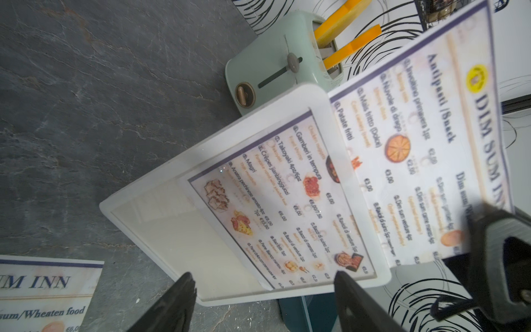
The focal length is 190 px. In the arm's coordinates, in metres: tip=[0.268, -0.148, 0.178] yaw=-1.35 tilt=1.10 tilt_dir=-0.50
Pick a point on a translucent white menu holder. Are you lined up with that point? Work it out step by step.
Translucent white menu holder: pixel (160, 218)
Spot straight below the gripper: (144, 248)
Error right in the image: about -0.007 m (measured parallel to the ground, though from here the point appears right of the landing spot)
Error up in the image: about 0.026 m
Image right, in the arm's axes = (cos(yaw), sin(yaw)) = (cos(-1.35), sin(-1.35)) = (0.219, -0.976)
Image up, in the arm's axes = (-sin(yaw), cos(yaw)) = (0.976, 0.219)
Move = error right * image right + error up * image up = -0.007 * (0.219, -0.976) + 0.026 * (0.976, 0.219) = (0.024, 0.013) m
Target = tip + move = (0.268, -0.148) + (0.024, 0.013) = (0.292, -0.135) m
Length of the move = sqrt(0.024^2 + 0.013^2) = 0.027 m
Lined up (within 0.02 m)? 0.027 >= 0.02, so no
